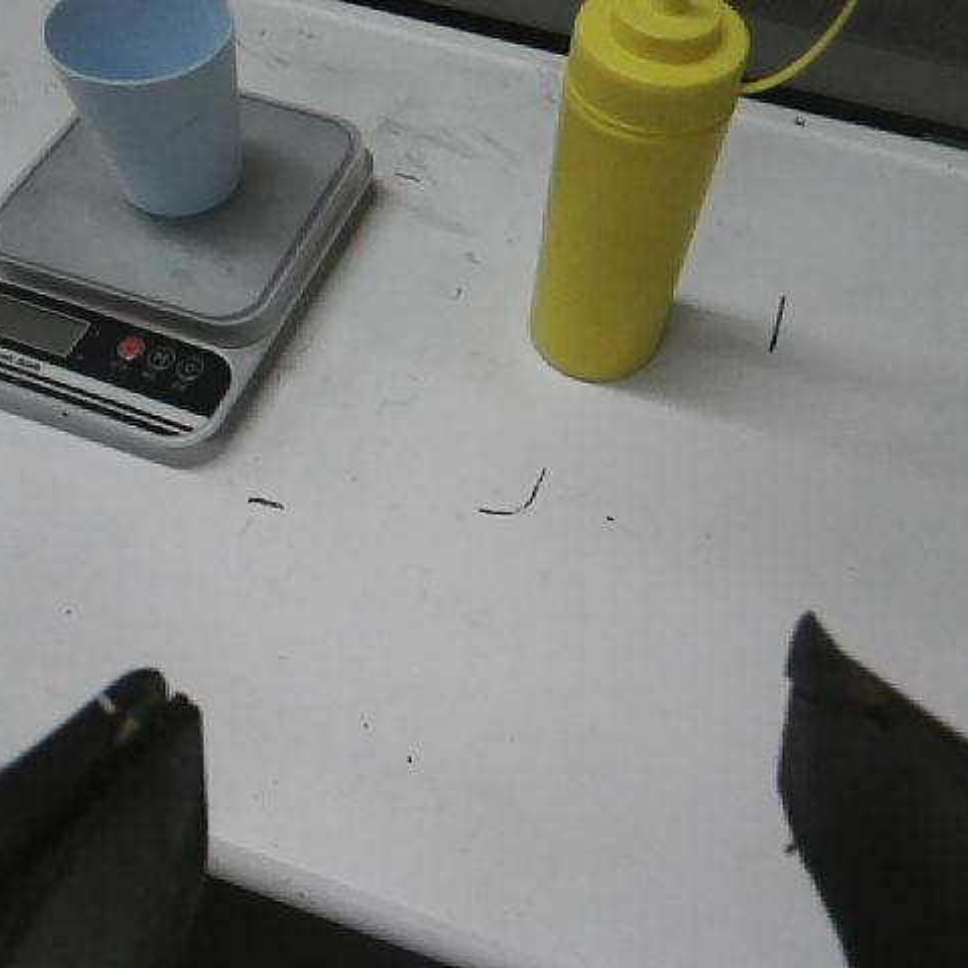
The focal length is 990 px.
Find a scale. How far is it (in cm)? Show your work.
Position in the image: (115, 323)
Endpoints: (22, 176), (284, 340)
Size in pixels = sqrt((284 - 22)^2 + (340 - 176)^2) = 309 px
Actual size: about 14.9 cm
Depth = focal length * actual size / size in pixels = 990 * 14.9 / 309 = 47.7 cm
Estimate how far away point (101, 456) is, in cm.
43.3
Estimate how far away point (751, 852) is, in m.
0.356
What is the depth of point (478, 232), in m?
0.517
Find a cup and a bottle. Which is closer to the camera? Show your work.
Cup: pixel (170, 132), depth: about 40.9 cm
Bottle: pixel (654, 69), depth: about 33.2 cm
Depths: 33.2 < 40.9
Closer: bottle
